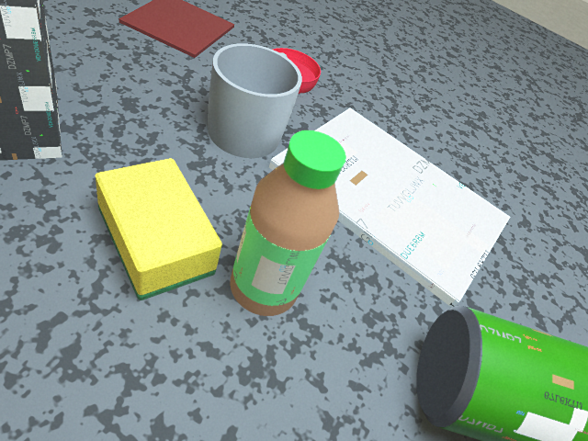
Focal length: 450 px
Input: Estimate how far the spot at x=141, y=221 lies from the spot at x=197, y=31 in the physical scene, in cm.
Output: 31
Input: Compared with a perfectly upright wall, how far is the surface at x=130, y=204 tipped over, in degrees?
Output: 90
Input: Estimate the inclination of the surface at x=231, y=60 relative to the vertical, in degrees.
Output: 0
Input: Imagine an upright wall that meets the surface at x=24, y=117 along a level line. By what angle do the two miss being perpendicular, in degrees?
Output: 90
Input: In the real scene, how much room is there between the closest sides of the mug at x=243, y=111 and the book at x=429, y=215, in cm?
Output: 1
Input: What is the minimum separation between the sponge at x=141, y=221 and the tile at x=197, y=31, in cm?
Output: 20
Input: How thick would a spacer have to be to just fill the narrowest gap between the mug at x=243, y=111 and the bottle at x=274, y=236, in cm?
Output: 10
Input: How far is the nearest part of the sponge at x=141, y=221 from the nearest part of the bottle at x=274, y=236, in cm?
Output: 1
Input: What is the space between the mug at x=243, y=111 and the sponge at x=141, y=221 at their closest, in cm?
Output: 7
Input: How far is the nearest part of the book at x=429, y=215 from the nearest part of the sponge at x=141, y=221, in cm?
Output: 9
